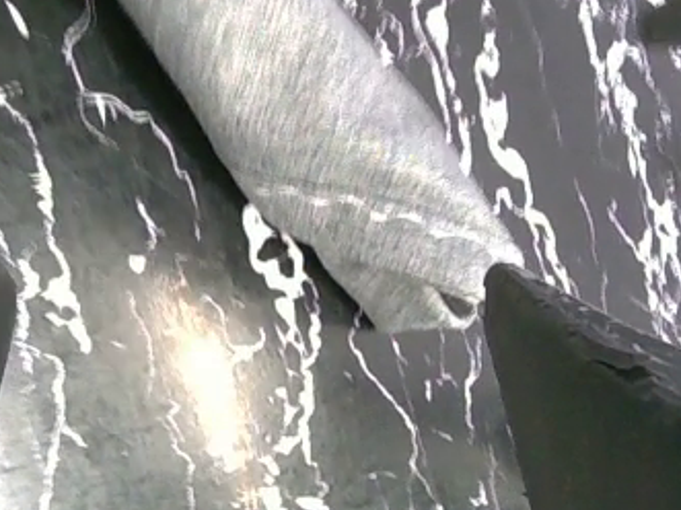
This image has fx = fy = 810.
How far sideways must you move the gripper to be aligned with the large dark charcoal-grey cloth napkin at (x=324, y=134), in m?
0.022 m to the right.

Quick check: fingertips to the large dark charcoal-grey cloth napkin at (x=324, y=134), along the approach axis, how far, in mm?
Approximately 113 mm.

